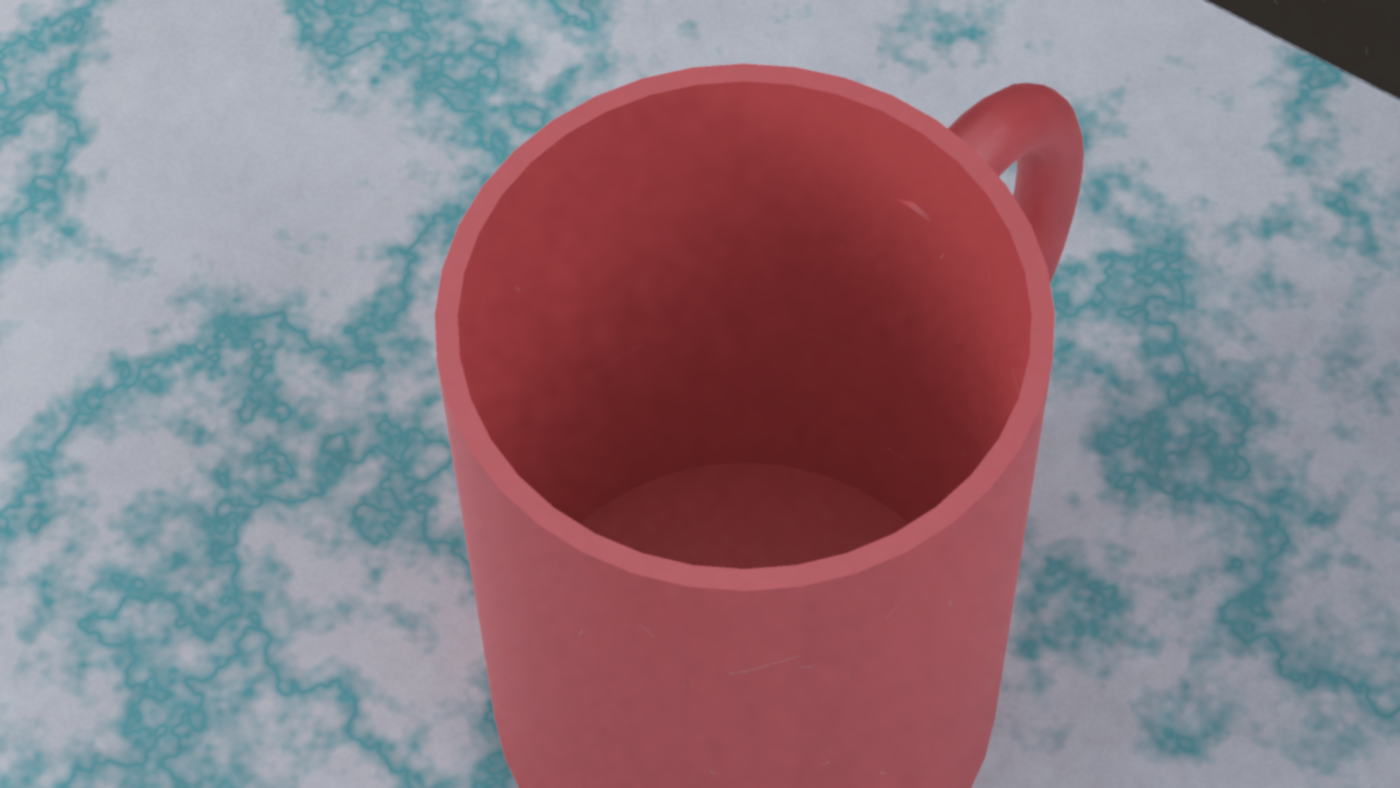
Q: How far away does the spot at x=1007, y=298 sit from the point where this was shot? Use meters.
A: 0.426
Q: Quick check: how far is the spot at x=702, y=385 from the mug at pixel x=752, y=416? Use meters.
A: 0.013
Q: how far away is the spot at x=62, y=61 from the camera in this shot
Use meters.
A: 0.568
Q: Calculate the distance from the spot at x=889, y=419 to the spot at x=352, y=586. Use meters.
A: 0.093
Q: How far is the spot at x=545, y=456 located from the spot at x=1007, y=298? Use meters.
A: 0.091
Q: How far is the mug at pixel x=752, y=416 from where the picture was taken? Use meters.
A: 0.506
